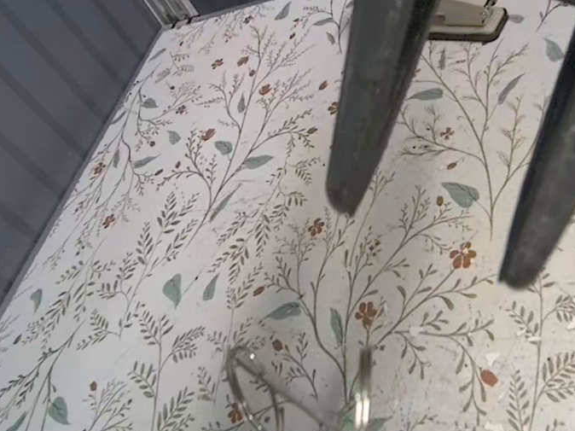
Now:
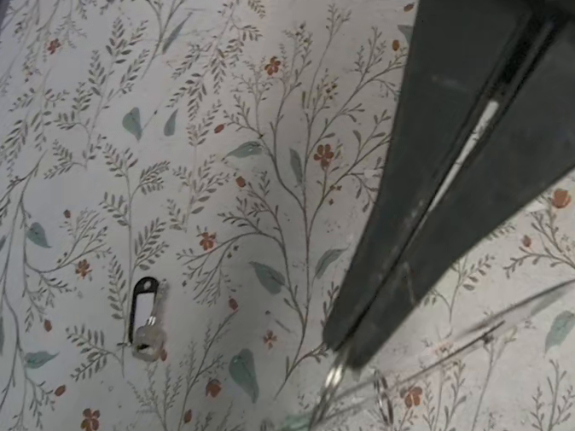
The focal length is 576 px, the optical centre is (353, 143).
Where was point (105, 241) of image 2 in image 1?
[127, 415]
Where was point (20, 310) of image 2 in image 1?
out of view
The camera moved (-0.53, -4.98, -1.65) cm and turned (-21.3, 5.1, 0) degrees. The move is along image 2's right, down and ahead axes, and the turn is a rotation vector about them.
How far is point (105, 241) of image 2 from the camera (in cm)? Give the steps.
Match in image 1: (127, 415)
Lens distortion: small, but non-square pixels can throw off triangulation
Depth ≈ 46.0 cm
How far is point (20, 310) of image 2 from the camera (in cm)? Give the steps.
Match in image 1: out of view, so can't triangulate
Depth ≈ 46.5 cm
